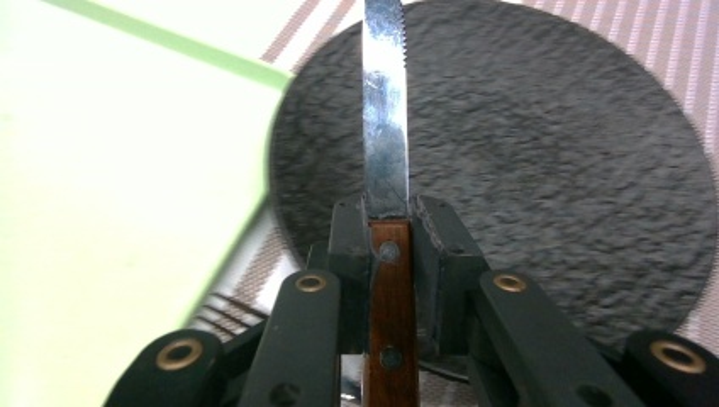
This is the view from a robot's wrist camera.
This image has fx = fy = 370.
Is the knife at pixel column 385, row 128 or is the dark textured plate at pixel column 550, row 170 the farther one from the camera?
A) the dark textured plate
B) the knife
A)

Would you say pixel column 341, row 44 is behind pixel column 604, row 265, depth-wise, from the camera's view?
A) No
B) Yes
B)

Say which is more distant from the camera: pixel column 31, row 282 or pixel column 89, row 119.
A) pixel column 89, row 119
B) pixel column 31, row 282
A)

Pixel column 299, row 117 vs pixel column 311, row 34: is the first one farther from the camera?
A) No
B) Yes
A)

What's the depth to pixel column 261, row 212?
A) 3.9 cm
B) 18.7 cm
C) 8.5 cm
B)

